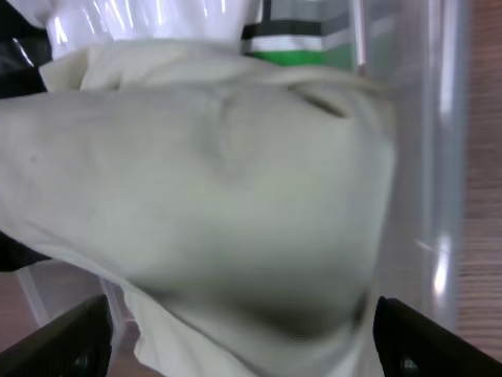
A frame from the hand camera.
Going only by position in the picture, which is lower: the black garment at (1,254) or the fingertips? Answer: the fingertips
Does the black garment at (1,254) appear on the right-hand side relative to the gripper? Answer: no
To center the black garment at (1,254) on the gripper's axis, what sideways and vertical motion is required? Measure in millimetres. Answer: 151 millimeters left; 50 millimeters down
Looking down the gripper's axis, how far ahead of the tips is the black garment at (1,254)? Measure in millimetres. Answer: about 94 millimeters
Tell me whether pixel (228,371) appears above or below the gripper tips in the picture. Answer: below
